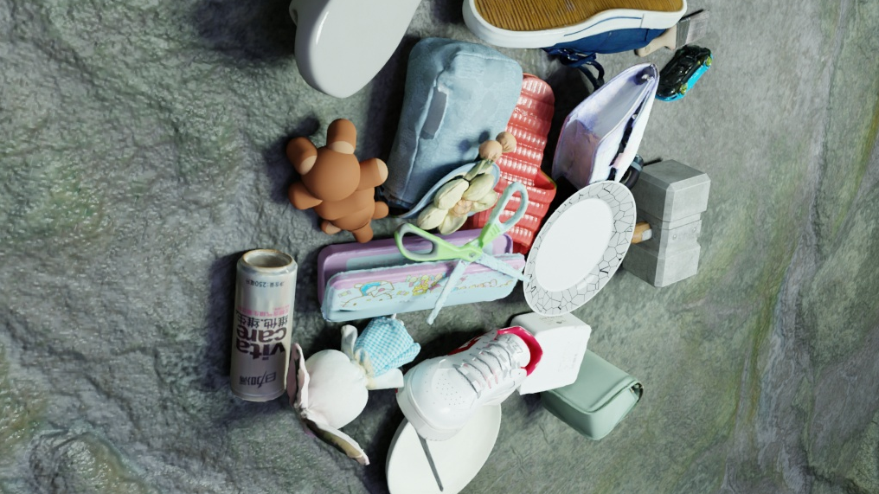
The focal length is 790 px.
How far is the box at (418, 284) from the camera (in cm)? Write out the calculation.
Opposite edges: (317, 284), (524, 262)
True size parallel to the image plane ≈ 21.7 cm
Size in the image = √((524 − 317)² + (284 − 262)²) = 208 px
Depth = focal length × true size / size in the image = 790 × 21.7 / 208 = 82.4 cm
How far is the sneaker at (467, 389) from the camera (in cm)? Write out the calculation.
Opposite edges: (407, 420), (531, 334)
True size parallel to the image plane ≈ 17.2 cm
Size in the image = √((531 − 407)² + (420 − 334)²) = 151 px
Depth = focal length × true size / size in the image = 790 × 17.2 / 151 = 90.0 cm
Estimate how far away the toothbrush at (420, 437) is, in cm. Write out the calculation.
Opposite edges: (398, 391), (443, 488)
True size parallel to the image plane ≈ 11.5 cm
Size in the image = √((443 − 398)² + (488 − 391)²) = 107 px
Depth = focal length × true size / size in the image = 790 × 11.5 / 107 = 84.9 cm
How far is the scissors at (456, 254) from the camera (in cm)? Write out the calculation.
Opposite edges: (399, 253), (528, 200)
True size parallel to the image plane ≈ 13.8 cm
Size in the image = √((528 − 399)² + (253 − 200)²) = 139 px
Depth = focal length × true size / size in the image = 790 × 13.8 / 139 = 78.4 cm
